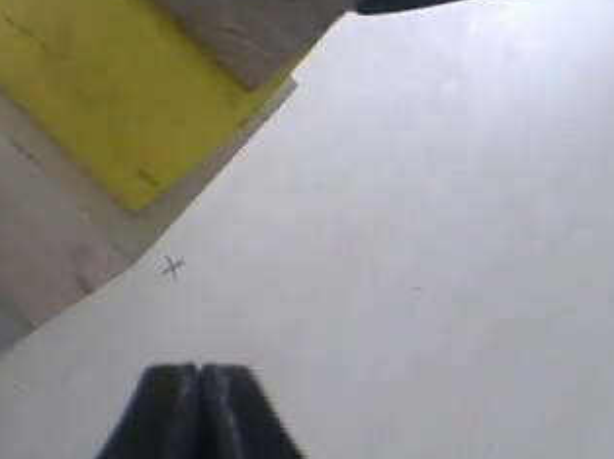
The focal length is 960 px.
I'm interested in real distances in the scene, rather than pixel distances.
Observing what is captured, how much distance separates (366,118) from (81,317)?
0.499 feet

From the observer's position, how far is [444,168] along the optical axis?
0.41 meters

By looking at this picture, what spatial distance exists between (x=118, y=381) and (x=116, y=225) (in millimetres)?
90

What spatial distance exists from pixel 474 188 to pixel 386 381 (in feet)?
0.33

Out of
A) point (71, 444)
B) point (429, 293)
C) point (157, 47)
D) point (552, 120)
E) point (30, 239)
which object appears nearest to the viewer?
point (157, 47)

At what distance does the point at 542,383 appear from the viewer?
0.40 meters

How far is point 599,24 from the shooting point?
49.7 cm

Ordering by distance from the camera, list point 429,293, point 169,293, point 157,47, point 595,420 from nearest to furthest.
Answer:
point 157,47 → point 169,293 → point 429,293 → point 595,420

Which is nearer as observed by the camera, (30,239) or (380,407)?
(30,239)

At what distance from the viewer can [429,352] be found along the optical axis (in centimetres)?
37.7

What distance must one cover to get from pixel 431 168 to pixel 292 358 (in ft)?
0.36

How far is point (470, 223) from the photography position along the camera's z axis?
40.9 cm

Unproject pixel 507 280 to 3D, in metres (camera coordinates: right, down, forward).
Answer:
(0.081, 0.020, 0.410)

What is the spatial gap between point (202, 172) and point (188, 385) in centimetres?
14.8

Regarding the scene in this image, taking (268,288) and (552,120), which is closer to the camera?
(268,288)

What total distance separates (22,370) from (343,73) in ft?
0.60

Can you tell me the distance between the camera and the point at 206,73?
0.615 feet

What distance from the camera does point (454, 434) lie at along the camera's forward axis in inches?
14.66

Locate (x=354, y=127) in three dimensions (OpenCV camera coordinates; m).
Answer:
(0.019, -0.041, 0.391)

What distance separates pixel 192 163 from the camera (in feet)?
0.69

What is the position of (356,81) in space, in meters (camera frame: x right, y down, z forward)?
(0.020, -0.061, 0.399)

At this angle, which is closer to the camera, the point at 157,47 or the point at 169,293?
the point at 157,47

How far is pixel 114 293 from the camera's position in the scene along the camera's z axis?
31.3 cm
